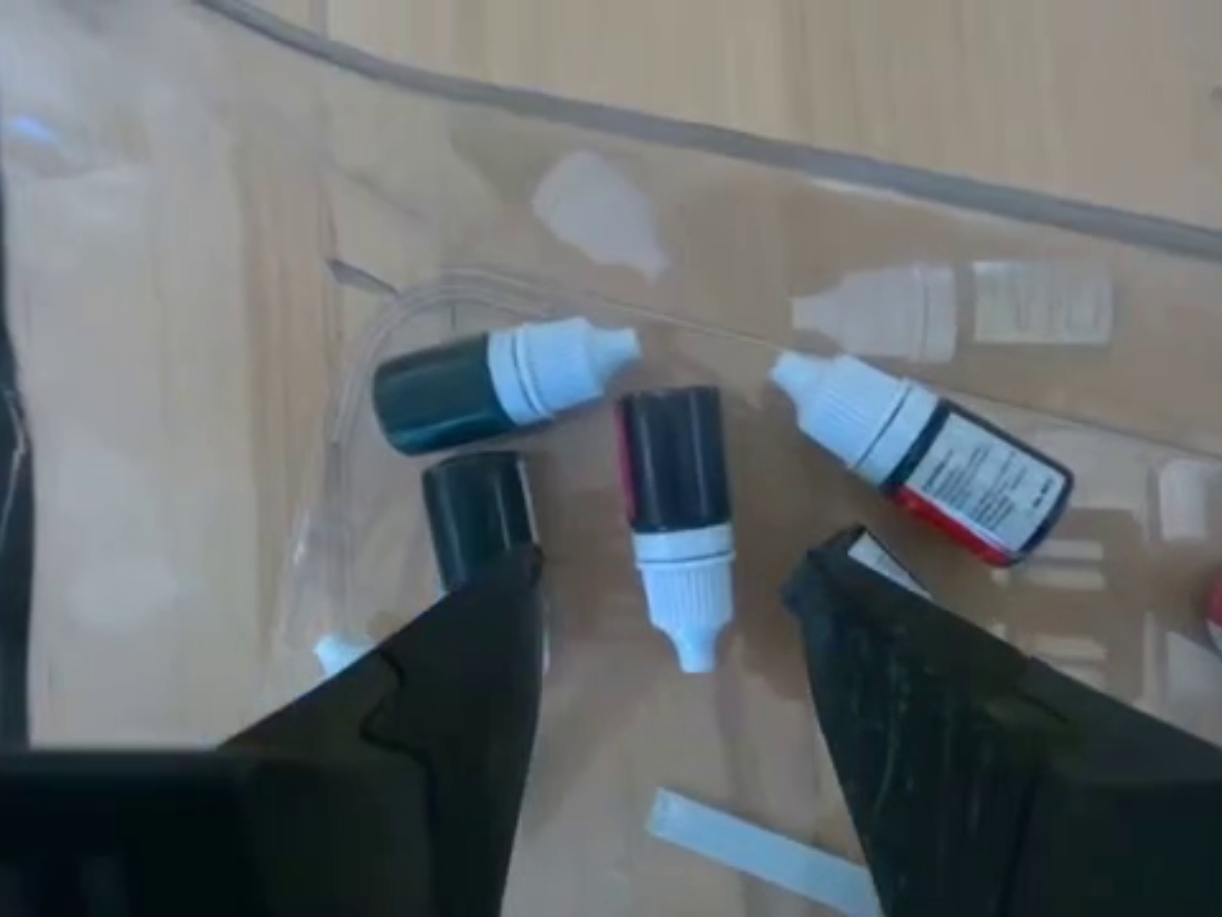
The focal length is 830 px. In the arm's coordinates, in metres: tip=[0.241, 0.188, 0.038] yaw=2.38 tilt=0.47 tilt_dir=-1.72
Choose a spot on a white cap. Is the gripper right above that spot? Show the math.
White cap: at (686, 587)
Going straight down, the gripper lands at: (712, 573)
Gap right in the picture: about -0.004 m
Gap up in the picture: about -0.002 m
Picture right, in the arm's axes = (cos(yaw), sin(yaw)) = (cos(2.38), sin(2.38)) = (-0.724, 0.690)
Picture up, in the arm's axes = (-sin(yaw), cos(yaw)) = (-0.690, -0.724)
Move = gap right * picture right + gap up * picture up = -0.004 * (-0.724, 0.690) + (-0.002) * (-0.690, -0.724) = (0.004, -0.001) m
Target = tip + move = (0.241, 0.188) + (0.004, -0.001) = (0.245, 0.187) m
Distance to move = sqrt(0.004^2 + (-0.001)^2) = 0.004 m
Lined up (within 0.02 m)? 0.004 < 0.02, so yes
